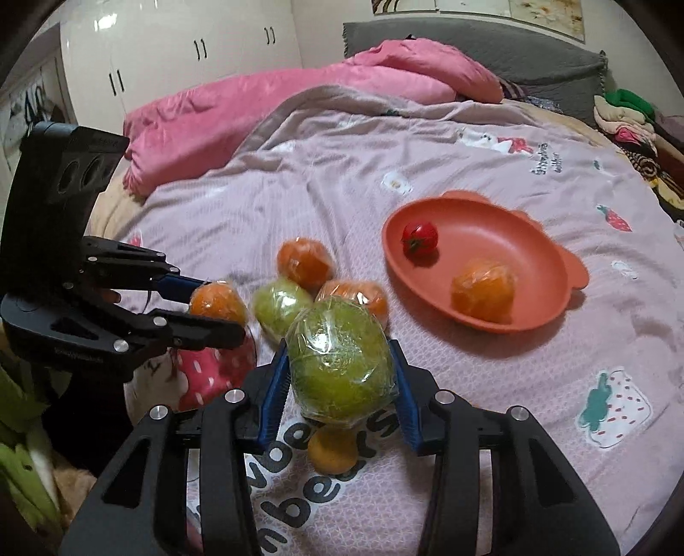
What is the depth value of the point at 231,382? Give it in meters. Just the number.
0.149

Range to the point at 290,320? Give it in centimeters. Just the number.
15.1

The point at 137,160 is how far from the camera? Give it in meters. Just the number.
0.354

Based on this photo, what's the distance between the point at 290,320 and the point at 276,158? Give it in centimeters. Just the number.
29.9

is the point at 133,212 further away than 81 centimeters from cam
No

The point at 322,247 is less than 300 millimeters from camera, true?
Yes

